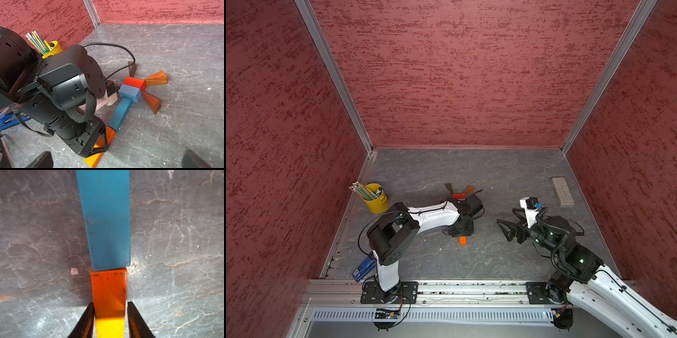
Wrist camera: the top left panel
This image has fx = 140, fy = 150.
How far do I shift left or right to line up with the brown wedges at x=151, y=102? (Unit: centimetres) About 8.6 centimeters right, I think.
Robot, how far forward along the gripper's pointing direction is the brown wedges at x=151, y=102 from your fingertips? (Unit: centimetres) Roughly 21.5 centimeters ahead of the tips.
